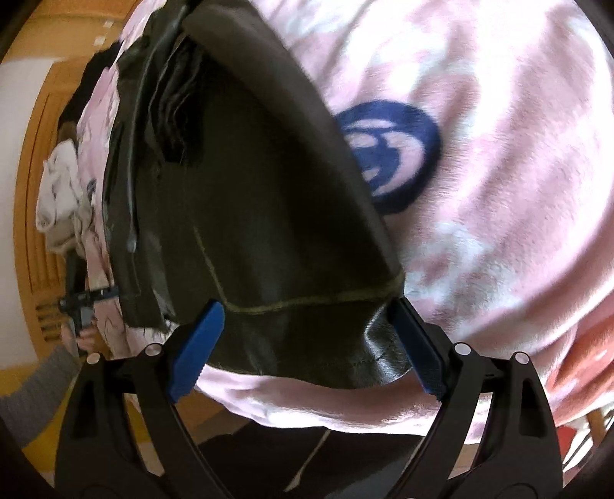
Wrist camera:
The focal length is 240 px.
Query: Give me the depth of the point at 503,199.
Result: The range from the camera to the point at 503,199 is 8.0 cm.
Query: depth of the dark blue round motif at 388,157
Result: The dark blue round motif at 388,157 lies at roughly 10.7 cm from the camera.
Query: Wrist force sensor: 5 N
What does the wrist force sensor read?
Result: The wrist force sensor reads 5 N.
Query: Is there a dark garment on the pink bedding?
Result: Yes, a dark garment is lying on the pink bedding.
Query: I'd like to know which is nearer the camera: the point at 454,317 or the point at 257,318.
Result: Of the point at 257,318 and the point at 454,317, the one nearer the lens is the point at 454,317.
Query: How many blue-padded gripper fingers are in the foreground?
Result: Two fingers
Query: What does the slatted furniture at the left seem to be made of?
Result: It seems to be made of wood.
Query: what depth is the point at 284,329 at
Result: The distance from the camera to the point at 284,329 comes out to 15.4 cm.
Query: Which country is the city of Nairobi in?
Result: Nairobi is in Kenya.
